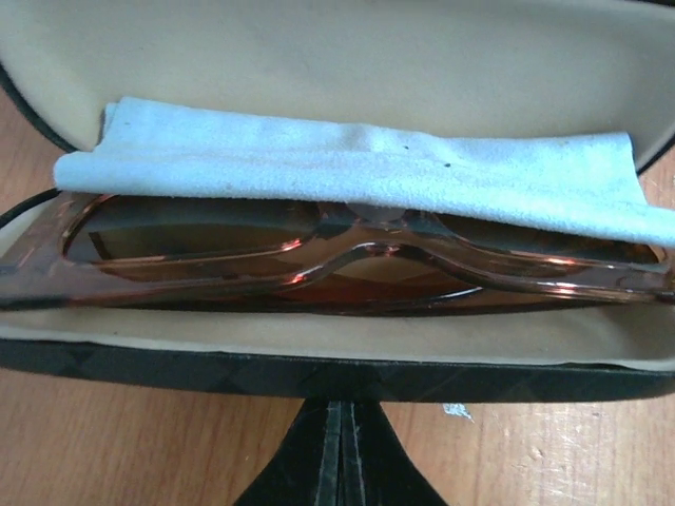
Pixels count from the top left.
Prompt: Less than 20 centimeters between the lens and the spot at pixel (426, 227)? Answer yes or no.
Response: Yes.

